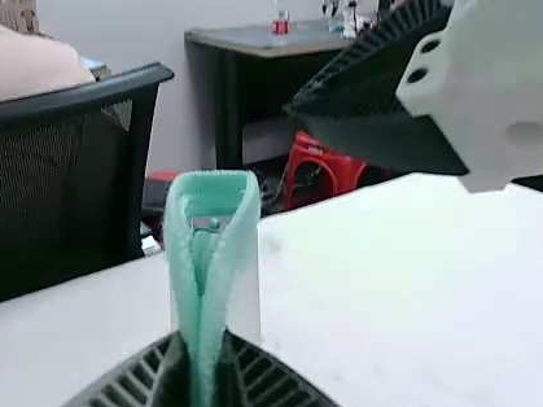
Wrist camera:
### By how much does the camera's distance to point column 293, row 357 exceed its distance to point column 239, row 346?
about 29.9 cm

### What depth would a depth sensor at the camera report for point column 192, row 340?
about 13.0 cm

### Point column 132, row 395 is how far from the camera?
about 11.0 cm

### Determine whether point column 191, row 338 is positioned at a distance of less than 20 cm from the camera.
yes

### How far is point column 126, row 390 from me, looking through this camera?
about 11.1 cm

